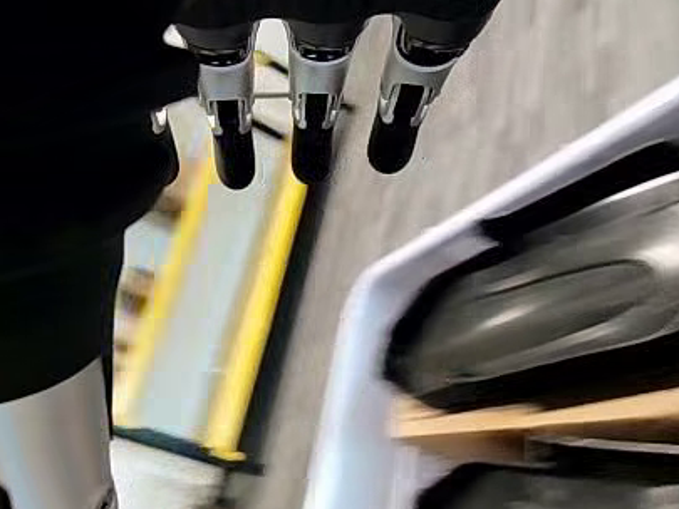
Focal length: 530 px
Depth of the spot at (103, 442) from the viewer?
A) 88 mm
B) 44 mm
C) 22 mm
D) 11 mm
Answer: A
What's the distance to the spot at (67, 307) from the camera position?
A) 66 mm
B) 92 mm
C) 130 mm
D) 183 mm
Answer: A
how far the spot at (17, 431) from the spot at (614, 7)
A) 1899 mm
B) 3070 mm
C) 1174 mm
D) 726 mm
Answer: C
